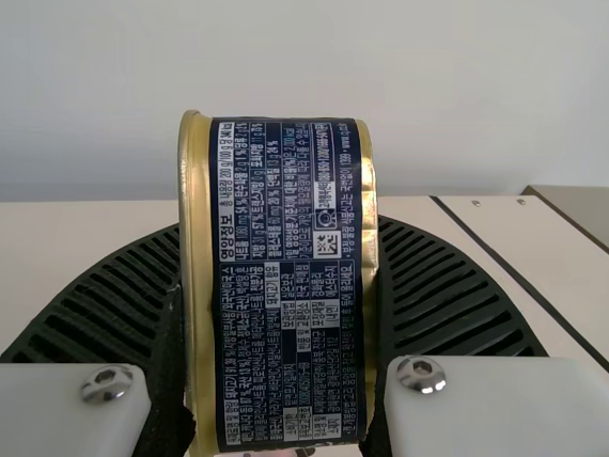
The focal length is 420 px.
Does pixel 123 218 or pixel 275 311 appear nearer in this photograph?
pixel 275 311

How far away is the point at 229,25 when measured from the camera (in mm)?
358

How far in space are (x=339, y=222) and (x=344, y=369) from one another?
1.42 inches

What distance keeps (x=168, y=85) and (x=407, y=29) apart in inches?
9.83

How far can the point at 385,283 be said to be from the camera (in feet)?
0.323

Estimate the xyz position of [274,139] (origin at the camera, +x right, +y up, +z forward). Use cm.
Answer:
(-0.7, 2.1, 10.0)

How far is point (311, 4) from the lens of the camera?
37.7 cm

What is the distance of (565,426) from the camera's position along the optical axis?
60 mm

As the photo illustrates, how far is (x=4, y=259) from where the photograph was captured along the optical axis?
0.279 meters

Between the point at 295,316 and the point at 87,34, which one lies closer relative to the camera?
the point at 295,316

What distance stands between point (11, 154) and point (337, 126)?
1.113ft

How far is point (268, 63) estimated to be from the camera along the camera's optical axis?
39.8 cm

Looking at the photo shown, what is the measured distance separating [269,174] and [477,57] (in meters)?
0.477

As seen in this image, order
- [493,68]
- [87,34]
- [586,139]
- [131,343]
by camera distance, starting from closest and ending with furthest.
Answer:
[131,343] → [87,34] → [493,68] → [586,139]

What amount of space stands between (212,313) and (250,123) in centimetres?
4.6

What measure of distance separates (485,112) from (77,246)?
0.510 metres

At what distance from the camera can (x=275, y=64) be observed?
0.401 metres

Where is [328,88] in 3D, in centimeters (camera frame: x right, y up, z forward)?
(2.6, 15.0, 44.1)

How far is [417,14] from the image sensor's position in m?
0.419

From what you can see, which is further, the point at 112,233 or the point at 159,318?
the point at 112,233

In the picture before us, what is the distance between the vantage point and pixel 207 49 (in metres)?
0.363

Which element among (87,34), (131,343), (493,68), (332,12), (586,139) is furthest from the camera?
(586,139)

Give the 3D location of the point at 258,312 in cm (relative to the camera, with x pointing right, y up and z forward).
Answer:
(-1.1, -2.0, 10.0)
